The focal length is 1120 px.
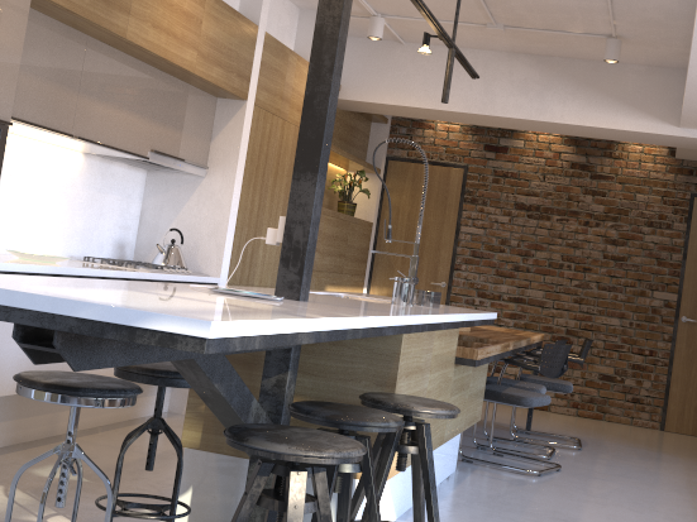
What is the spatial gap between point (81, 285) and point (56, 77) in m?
2.51

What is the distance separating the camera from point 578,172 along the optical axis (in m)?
10.1

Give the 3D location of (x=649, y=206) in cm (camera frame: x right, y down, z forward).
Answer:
(271, -49, 994)

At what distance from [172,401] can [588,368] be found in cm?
437

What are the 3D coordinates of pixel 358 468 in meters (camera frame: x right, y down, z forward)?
(0.03, 0.61, 3.37)

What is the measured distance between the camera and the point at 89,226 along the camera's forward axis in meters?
6.63

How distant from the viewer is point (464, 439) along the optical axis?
7.67 metres

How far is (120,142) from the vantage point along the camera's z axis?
5993 mm

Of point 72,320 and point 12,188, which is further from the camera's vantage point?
point 12,188

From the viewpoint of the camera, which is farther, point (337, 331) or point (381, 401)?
point (381, 401)

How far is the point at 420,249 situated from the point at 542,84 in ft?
8.13

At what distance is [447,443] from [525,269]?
4.50m

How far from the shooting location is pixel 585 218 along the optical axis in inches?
397

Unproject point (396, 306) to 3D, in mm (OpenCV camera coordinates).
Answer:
(216, 202, 5018)

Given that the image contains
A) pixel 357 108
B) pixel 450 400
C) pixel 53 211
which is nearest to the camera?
pixel 450 400

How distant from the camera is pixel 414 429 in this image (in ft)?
12.7

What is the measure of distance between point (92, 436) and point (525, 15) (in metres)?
3.81

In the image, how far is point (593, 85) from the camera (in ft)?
27.5

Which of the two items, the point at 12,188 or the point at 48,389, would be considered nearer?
the point at 48,389

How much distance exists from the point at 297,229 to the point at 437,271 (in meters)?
6.44

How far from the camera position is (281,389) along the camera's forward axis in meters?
4.06

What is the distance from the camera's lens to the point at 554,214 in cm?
1016

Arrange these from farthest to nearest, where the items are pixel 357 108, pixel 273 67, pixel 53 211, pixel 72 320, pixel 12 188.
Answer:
pixel 357 108
pixel 273 67
pixel 53 211
pixel 12 188
pixel 72 320
